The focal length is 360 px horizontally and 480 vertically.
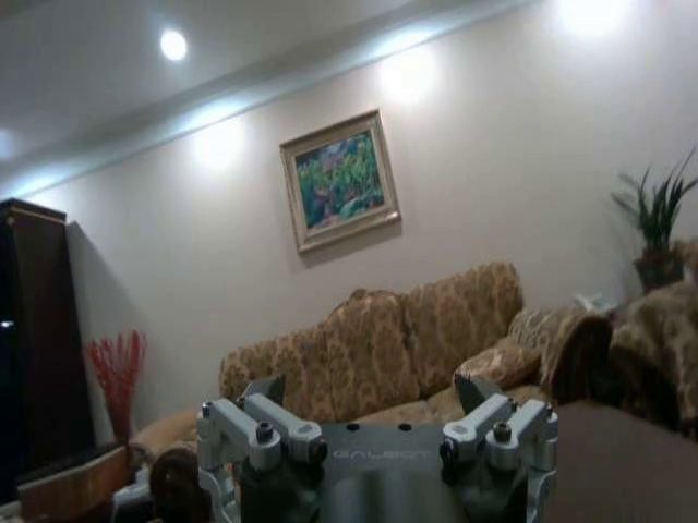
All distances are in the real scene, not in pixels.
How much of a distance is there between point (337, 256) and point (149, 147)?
1.68 m

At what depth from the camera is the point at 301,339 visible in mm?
2390

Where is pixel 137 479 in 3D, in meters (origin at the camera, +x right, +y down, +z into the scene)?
(-1.191, 0.881, 1.957)

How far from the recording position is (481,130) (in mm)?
2691

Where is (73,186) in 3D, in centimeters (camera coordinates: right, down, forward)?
(-228.7, -50.7, 288.7)

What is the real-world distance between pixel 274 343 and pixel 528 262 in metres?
1.88

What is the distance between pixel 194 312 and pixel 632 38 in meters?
3.68

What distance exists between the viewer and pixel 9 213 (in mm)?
2418

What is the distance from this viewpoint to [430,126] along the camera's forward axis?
2.72m

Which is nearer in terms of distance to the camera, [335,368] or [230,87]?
[335,368]

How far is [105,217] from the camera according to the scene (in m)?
2.85

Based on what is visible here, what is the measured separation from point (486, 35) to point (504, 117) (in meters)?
0.51

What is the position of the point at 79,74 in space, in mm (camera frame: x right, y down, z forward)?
(-1827, -977, 2352)

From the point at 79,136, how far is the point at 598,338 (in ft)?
12.22

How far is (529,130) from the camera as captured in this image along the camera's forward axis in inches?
105.03

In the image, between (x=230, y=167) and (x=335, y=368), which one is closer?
(x=335, y=368)

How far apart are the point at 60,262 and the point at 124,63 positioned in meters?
1.28

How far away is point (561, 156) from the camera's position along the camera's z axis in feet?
8.66

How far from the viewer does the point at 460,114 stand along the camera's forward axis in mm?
2709

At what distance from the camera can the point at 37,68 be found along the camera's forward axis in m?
2.21
